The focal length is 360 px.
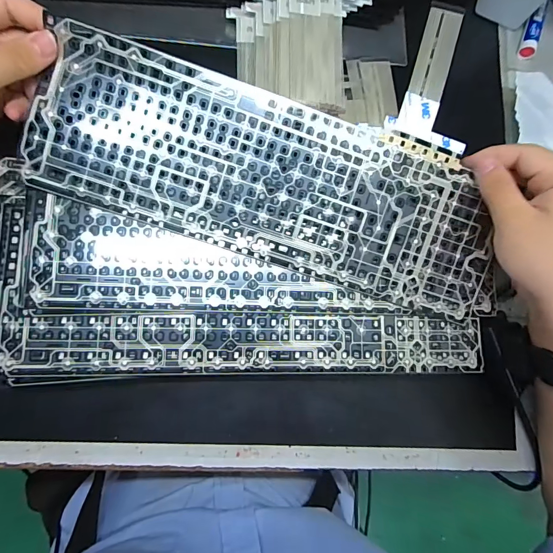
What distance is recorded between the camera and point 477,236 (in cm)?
29.3

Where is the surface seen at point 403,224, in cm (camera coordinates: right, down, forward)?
(10.1, -4.1, 28.9)

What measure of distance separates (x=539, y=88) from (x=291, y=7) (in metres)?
0.281

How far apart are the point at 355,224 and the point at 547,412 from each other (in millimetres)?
218

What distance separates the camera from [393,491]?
130.3 cm

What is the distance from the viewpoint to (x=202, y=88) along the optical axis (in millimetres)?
264

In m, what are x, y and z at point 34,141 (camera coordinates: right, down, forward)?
(-0.174, -0.097, 0.260)

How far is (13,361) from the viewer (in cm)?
25.2

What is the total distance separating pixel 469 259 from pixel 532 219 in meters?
0.057

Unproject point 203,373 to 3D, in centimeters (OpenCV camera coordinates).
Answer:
(-5.5, 7.3, 27.1)

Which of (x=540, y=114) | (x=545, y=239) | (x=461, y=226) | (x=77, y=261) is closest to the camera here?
(x=545, y=239)

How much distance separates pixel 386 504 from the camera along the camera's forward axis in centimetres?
130.5

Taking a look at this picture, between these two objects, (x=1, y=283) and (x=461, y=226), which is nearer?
(x=1, y=283)

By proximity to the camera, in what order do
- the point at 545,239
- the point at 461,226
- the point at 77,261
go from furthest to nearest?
the point at 461,226 → the point at 77,261 → the point at 545,239

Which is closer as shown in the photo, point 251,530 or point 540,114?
point 251,530

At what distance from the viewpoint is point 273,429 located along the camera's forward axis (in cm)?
29.1

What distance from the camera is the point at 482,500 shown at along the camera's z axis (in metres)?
1.119

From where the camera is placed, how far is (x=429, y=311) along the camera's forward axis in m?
0.300

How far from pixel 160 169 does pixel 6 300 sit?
14.4 centimetres

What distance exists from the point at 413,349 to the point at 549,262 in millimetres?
112

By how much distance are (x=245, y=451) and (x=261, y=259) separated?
156 millimetres

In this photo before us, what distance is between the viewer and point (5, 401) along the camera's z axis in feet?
0.892
